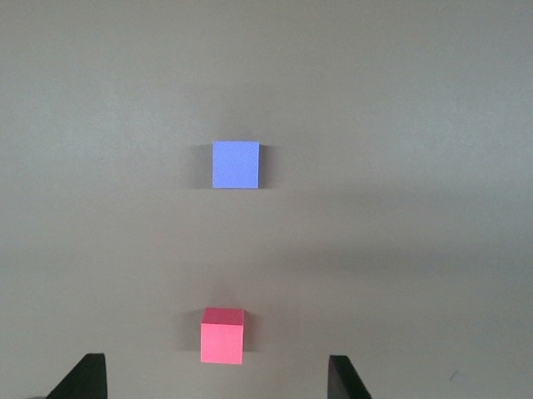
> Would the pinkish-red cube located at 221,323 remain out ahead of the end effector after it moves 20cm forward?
yes
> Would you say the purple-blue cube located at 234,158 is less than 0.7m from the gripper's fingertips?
yes
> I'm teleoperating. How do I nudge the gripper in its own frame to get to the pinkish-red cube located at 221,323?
left by 1.8cm, down by 10.0cm, forward by 37.7cm
